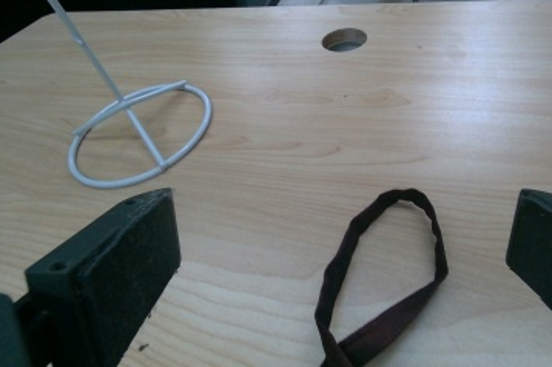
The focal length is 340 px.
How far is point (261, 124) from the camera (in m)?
0.29
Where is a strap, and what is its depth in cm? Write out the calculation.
Pixel: (360, 346)
Edge pixels: (336, 254), (418, 311)
Span in the image = sqrt((418 - 336)^2 + (311 - 254)^2) = 100 px
Physical span ≈ 5.4 cm
Depth = focal length * physical span / span in the image = 340 * 5.4 / 100 = 18.4 cm
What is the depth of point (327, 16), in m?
0.40
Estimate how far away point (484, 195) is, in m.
0.21
